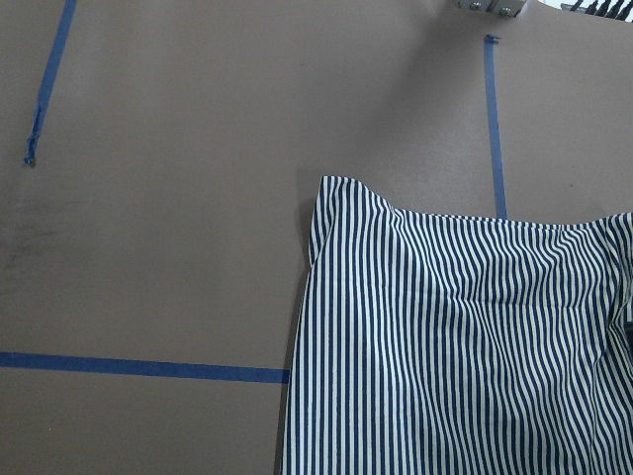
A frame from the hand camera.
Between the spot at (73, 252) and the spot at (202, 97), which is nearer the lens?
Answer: spot at (73, 252)
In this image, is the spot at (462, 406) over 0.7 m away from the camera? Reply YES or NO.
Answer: NO
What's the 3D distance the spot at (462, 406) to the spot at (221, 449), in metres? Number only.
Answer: 0.182
